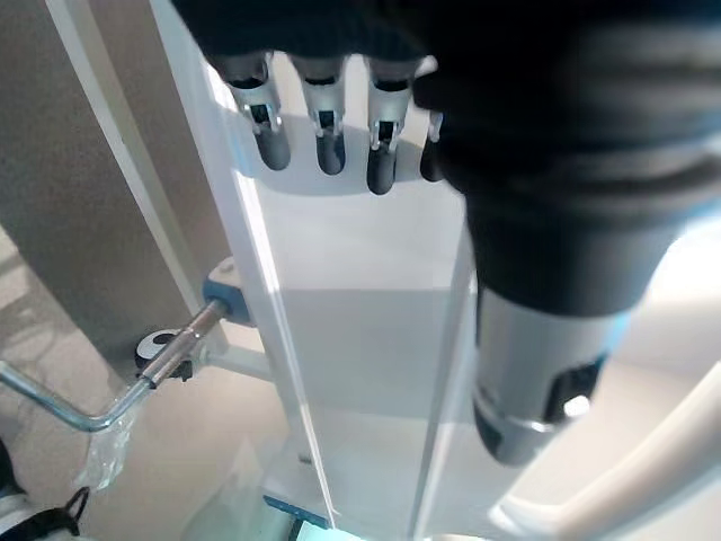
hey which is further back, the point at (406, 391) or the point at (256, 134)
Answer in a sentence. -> It's the point at (406, 391).
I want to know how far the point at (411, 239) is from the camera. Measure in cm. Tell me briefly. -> Approximately 17.2 centimeters.
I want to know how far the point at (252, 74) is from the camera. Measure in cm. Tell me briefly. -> 10.5 centimeters.
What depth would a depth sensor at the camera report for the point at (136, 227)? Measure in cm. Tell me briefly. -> Depth: 60.1 centimeters.
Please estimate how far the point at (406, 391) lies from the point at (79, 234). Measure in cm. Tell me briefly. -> 55.5 centimeters or so.
